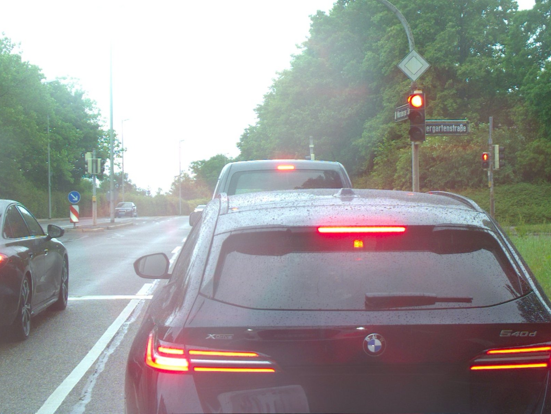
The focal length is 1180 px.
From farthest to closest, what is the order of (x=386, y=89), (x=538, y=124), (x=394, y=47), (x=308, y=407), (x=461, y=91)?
1. (x=386, y=89)
2. (x=394, y=47)
3. (x=461, y=91)
4. (x=538, y=124)
5. (x=308, y=407)

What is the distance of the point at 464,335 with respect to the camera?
13.4ft

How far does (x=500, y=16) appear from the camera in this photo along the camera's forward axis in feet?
194

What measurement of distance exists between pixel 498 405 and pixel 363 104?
61.5 metres

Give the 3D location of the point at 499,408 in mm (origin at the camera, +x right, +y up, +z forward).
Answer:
(784, -703, 4150)

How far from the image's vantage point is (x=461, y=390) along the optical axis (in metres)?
4.20

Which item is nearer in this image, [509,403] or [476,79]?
[509,403]

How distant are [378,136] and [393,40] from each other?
640 cm

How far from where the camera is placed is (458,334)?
13.6 feet

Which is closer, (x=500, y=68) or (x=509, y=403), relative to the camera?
(x=509, y=403)

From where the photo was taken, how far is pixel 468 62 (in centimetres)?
6877

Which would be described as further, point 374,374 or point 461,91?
point 461,91

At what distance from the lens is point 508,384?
4.19 metres

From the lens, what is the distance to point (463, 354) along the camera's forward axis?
4.12 meters

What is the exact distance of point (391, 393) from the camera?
413cm

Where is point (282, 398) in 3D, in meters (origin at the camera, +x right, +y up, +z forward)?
(0.02, -0.67, 4.16)

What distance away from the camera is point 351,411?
4.16 metres

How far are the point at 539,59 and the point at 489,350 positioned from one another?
5073cm

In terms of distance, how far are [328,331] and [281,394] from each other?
0.28 metres

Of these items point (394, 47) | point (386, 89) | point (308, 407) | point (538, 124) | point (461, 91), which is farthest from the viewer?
point (386, 89)

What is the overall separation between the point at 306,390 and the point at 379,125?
56.1 m

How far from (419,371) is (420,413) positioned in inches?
5.9

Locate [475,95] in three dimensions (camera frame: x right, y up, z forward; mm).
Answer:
(10407, 5733, 61423)
